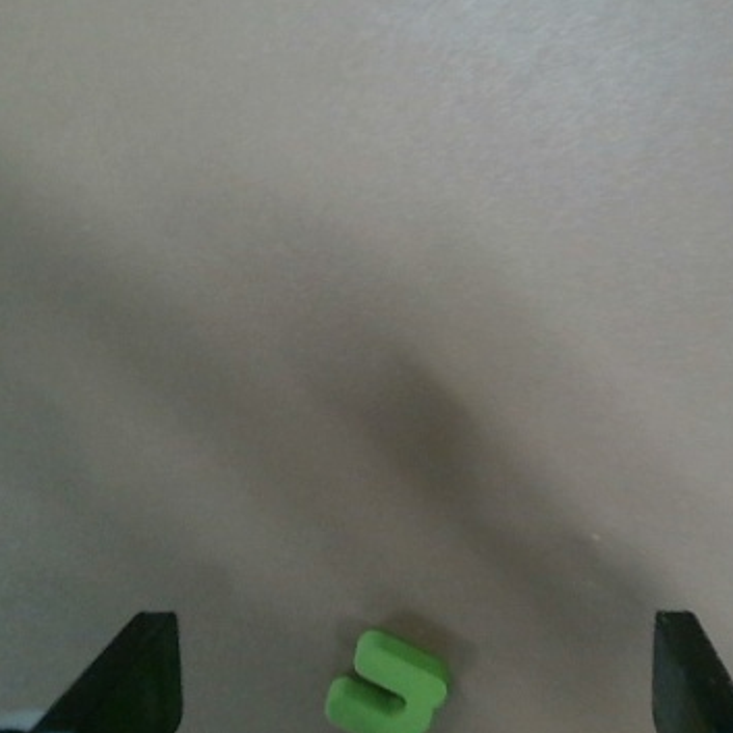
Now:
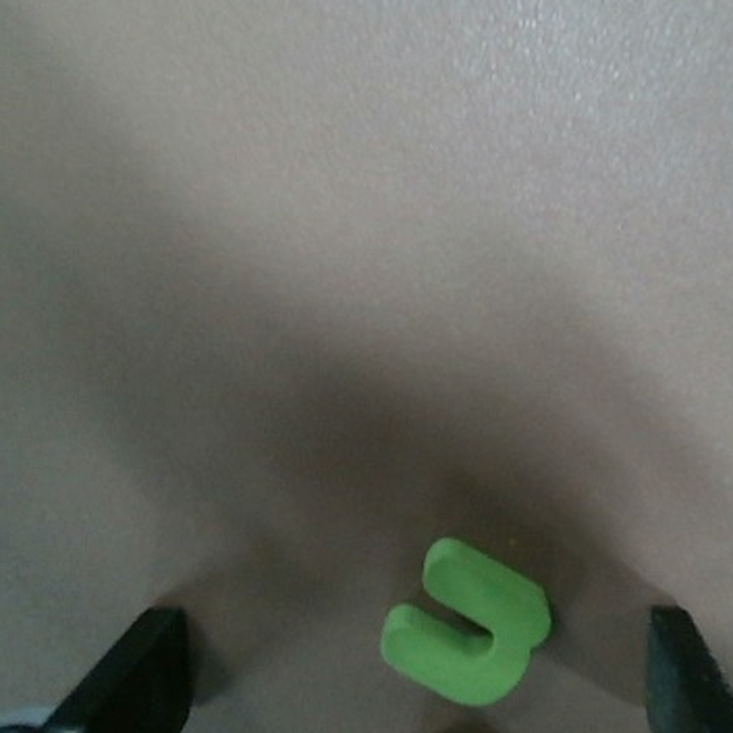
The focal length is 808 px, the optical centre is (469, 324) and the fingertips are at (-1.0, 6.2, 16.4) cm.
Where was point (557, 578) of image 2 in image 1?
[453, 657]
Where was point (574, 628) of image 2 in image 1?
[467, 692]
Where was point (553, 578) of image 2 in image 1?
[450, 658]
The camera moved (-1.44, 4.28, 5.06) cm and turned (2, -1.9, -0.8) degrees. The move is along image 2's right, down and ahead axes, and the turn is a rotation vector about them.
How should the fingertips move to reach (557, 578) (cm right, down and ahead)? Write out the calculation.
Match in image 1: (453, 657)
Lens distortion: small
Without the rotation = (453, 657) rotated by (-2, 1.9, 0.8) degrees = (475, 690)
Parallax in y = 690 − 578 = 112 px
Pixels from centre = 690 − 324 = 366 px
Depth = (focal length × move down − pixels from centre × move ahead) / parallax = (808 × 4.28 − 366 × 5.06) / 112 = (3458.24 − 1851.96) / 112 = 1606.28 / 112 = 14.3 cm
Right of the camera = (x − centre x) × depth / focal length = (557 − 469) × 14.3 / 808 = 1.6 cm
Down from the camera = (y − centre y) × depth / focal length = (578 − 324) × 14.3 / 808 = 4.5 cm
From the fingertips = (right, down, depth) − fingertips = (1.6, 4.5, 14.3) − (-1.0, 6.2, 16.4) = (2.6, -1.7, -2.1) cm
Between the fingers? maybe
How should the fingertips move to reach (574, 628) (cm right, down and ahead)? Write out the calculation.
Match in image 1: (467, 692)
Lens distortion: small
Without the rotation = (467, 692) rotated by (-2, 1.9, 0.8) degrees = (489, 727)
Parallax in y = 727 − 628 = 99 px
Pixels from centre = 727 − 324 = 403 px
Depth = (focal length × move down − pixels from centre × move ahead) / parallax = (808 × 4.28 − 403 × 5.06) / 99 = (3458.24 − 2039.18) / 99 = 1419.06 / 99 = 14.3 cm
Right of the camera = (x − centre x) × depth / focal length = (574 − 469) × 14.3 / 808 = 1.9 cm
Down from the camera = (y − centre y) × depth / focal length = (628 − 324) × 14.3 / 808 = 5.4 cm
From the fingertips = (right, down, depth) − fingertips = (1.9, 5.4, 14.3) − (-1.0, 6.2, 16.4) = (2.9, -0.8, -2.1) cm
Between the fingers? maybe
